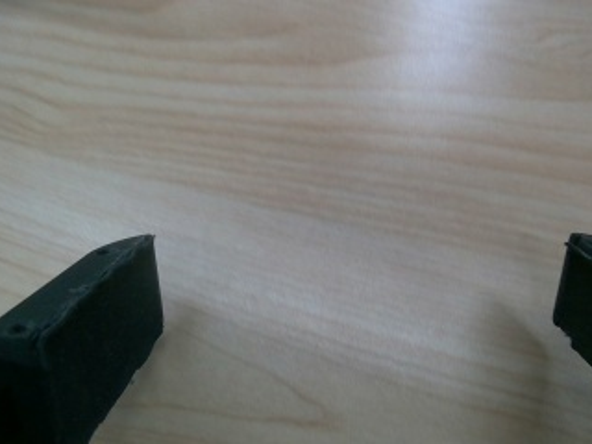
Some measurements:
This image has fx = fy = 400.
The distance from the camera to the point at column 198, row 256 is 11.1 centimetres.
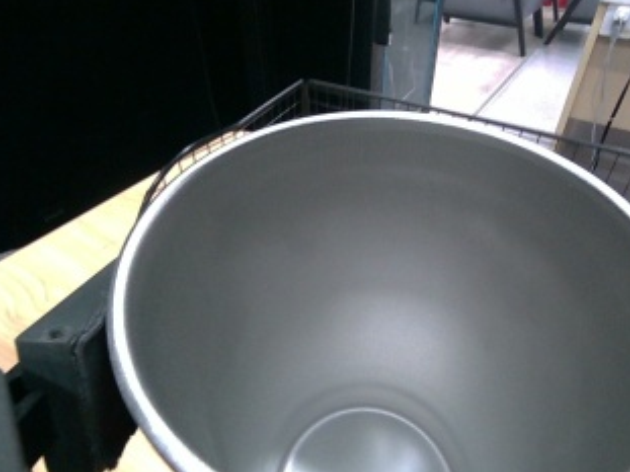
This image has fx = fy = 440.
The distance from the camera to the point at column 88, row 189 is 122.8 centimetres.
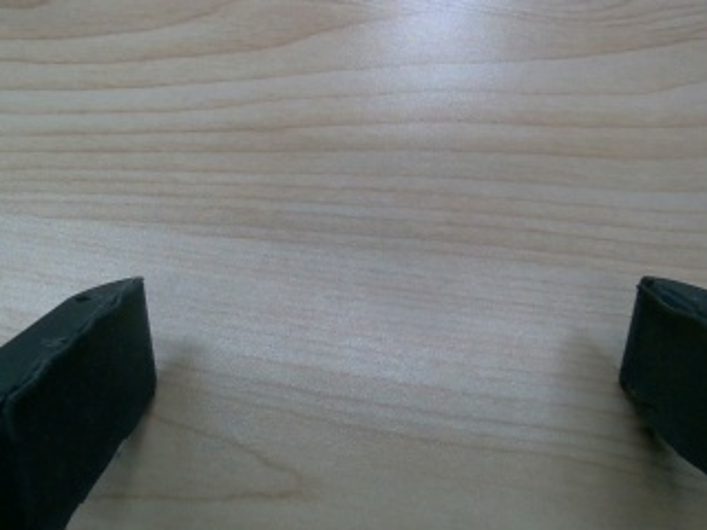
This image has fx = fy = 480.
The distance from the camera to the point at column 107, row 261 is 10.8 centimetres.
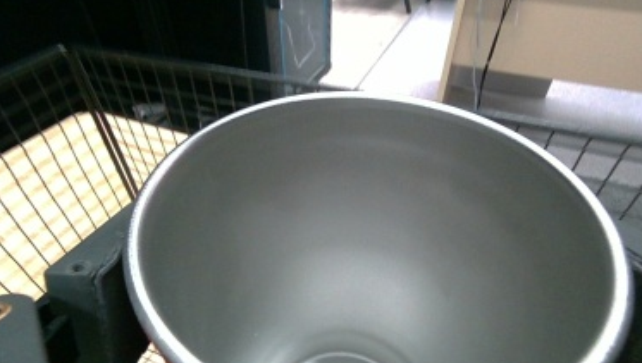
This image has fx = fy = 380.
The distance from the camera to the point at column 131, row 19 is 121.8 centimetres.
